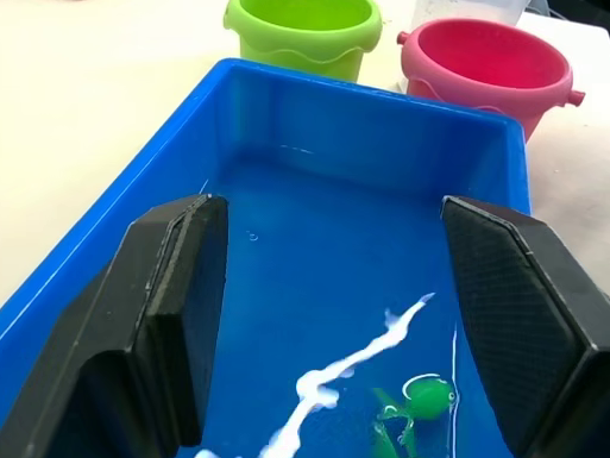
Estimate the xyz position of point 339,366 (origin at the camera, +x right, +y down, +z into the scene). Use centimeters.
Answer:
(1.6, 6.4, 21.6)

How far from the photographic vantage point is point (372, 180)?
31.0cm

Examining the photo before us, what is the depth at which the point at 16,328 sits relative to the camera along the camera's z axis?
157 mm

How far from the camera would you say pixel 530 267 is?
2.55 inches

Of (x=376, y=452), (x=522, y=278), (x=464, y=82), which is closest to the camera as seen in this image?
(x=522, y=278)

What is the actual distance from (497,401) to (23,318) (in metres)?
0.155

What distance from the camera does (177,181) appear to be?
9.79 inches

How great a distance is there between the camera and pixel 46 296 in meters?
0.170

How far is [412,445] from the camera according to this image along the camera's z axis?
0.191 meters

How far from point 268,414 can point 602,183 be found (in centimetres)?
32.7

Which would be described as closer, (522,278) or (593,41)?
(522,278)

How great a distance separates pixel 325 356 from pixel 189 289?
16.8cm

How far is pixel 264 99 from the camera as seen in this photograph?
30.2 cm

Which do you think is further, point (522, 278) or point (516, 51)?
point (516, 51)

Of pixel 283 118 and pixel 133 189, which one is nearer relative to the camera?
pixel 133 189

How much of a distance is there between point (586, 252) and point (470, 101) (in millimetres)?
129

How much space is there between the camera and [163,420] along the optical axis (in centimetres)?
6.2

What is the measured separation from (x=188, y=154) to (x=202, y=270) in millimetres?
199

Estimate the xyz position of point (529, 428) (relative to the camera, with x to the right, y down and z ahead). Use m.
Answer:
(0.031, 0.028, 0.064)

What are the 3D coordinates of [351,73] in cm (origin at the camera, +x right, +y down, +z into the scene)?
(3.5, -11.8, 35.3)

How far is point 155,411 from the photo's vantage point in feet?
0.197

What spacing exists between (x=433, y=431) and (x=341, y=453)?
0.041 m

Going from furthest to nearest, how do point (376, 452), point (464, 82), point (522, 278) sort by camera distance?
point (464, 82), point (376, 452), point (522, 278)
